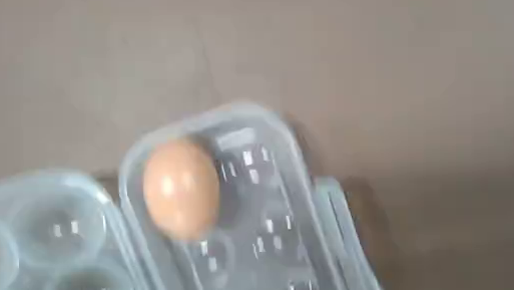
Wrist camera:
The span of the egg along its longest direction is 6.1 centimeters.
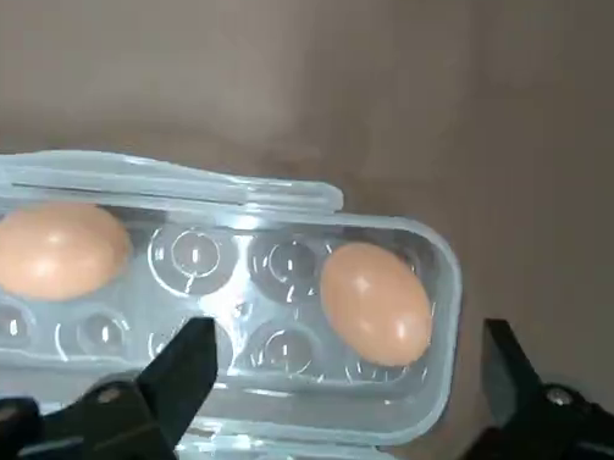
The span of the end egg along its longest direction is 5.7 centimeters.
